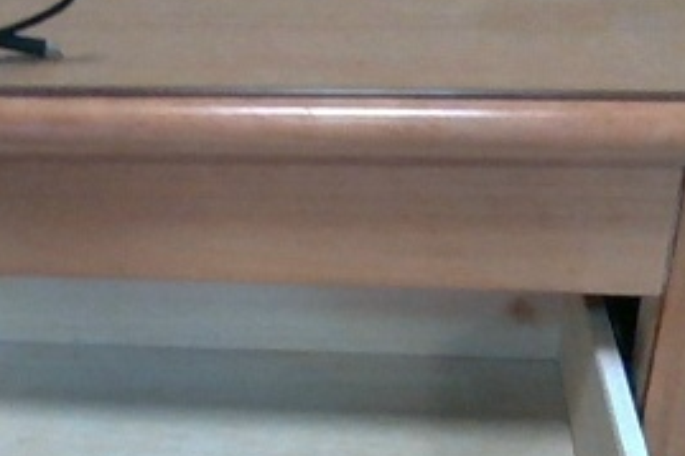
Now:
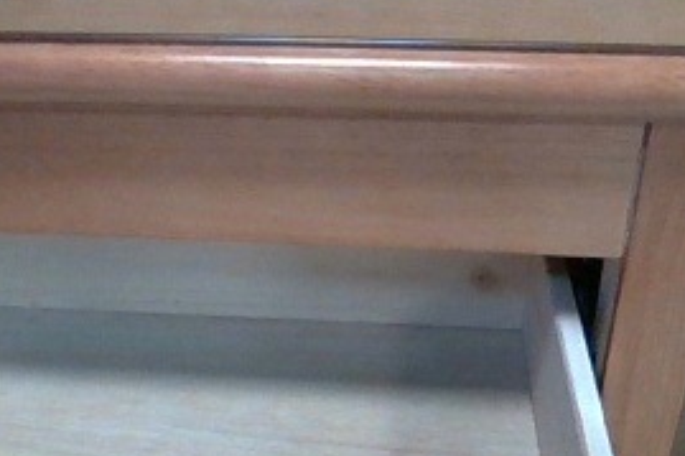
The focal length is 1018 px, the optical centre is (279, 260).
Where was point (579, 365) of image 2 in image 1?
[620, 400]
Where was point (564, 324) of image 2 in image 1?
[603, 359]
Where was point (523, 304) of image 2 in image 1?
[559, 334]
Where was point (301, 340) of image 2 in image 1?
[341, 373]
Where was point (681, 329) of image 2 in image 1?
out of view
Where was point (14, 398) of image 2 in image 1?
[61, 436]
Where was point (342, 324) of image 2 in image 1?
[380, 357]
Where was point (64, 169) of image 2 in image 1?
[114, 216]
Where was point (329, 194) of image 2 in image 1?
[373, 238]
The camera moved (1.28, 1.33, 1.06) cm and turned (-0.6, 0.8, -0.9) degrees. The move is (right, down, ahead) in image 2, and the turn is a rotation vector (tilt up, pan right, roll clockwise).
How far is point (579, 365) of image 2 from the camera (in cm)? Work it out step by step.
Match in image 1: (620, 400)
Lens distortion: small
Without the rotation = (620, 400) rotated by (0.6, -0.8, 0.9) degrees = (602, 394)
Disparity in y = 394 - 365 = 29 px
Pixels from centre = 394 - 260 = 134 px
Depth = (focal length * move down - pixels from centre * move ahead) / disparity = (1018 * 1.33 - 134 * 1.06) / 29 = (1353.94 - 142.04) / 29 = 1211.9 / 29 = 41.8 cm
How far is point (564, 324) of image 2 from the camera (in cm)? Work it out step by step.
Match in image 1: (603, 359)
Lens distortion: small
Without the rotation = (603, 359) rotated by (0.6, -0.8, 0.9) degrees = (586, 353)
Disparity in y = 353 - 324 = 29 px
Pixels from centre = 353 - 260 = 93 px
Depth = (focal length * move down - pixels from centre * move ahead) / disparity = (1018 * 1.33 - 93 * 1.06) / 29 = (1353.94 - 98.58) / 29 = 1255.36 / 29 = 43.3 cm
